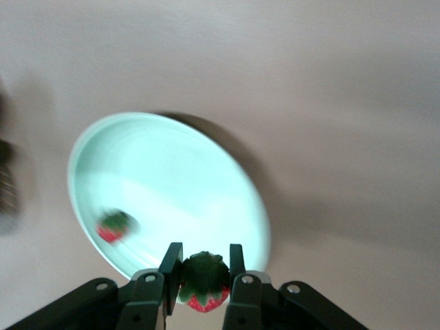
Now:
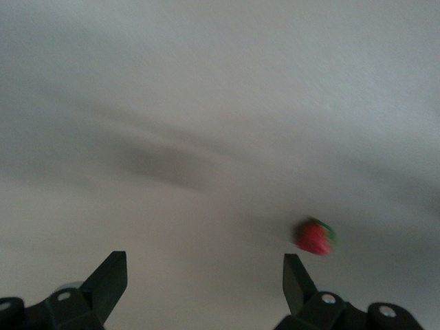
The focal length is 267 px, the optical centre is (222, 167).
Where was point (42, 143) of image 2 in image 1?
[392, 298]
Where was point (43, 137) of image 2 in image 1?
[395, 294]
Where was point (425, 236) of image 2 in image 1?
out of view
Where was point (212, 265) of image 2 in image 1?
out of view
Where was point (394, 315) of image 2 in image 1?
on the gripper
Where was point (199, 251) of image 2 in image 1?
out of view
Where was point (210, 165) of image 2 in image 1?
out of view
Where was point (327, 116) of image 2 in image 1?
out of view
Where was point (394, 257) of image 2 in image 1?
out of view
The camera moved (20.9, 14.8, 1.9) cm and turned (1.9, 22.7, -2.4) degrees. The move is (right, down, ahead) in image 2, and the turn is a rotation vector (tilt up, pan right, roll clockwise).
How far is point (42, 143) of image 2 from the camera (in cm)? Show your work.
Same point in image 1: (392, 298)
Lens distortion: small
Without the rotation = (392, 298) rotated by (-1.9, -22.7, 2.4) degrees = (265, 294)
Disparity in x = 265 − 42 = 223 px
Pixels from centre = 265 − 222 = 43 px
Depth = (focal length × move right − pixels from centre × move ahead) ÷ disparity = (267 × 20.9 − 43 × 1.9) ÷ 223 = (5580.3 − 81.7) ÷ 223 = 5498.6 ÷ 223 = 24.7 cm
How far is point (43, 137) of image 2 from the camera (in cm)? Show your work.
Same point in image 1: (395, 294)
Lens distortion: small
Without the rotation = (395, 294) rotated by (-1.9, -22.7, 2.4) degrees = (267, 290)
Disparity in x = 267 − 43 = 224 px
Pixels from centre = 267 − 222 = 45 px
Depth = (focal length × move right − pixels from centre × move ahead) ÷ disparity = (267 × 20.9 − 45 × 1.9) ÷ 224 = (5580.3 − 85.5) ÷ 224 = 5494.8 ÷ 224 = 24.5 cm
